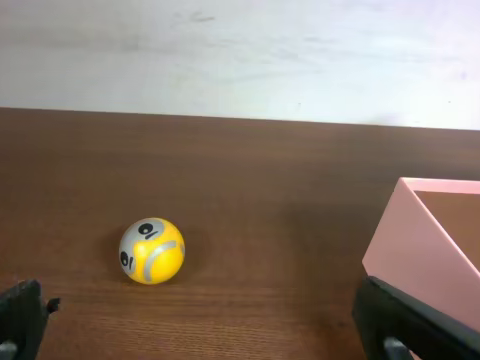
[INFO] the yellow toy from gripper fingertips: 18.5 cm
